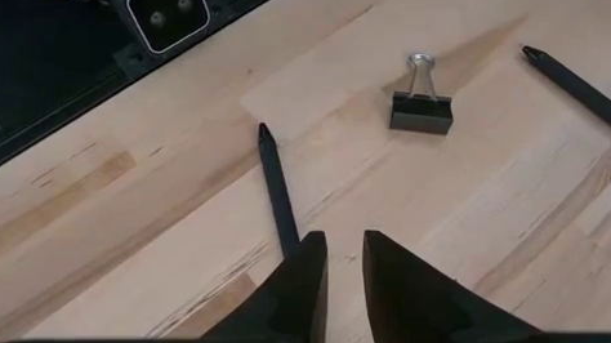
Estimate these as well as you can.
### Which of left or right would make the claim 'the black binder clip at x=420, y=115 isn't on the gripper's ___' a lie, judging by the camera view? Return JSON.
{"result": "right"}

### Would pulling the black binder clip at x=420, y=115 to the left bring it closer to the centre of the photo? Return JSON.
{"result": "yes"}

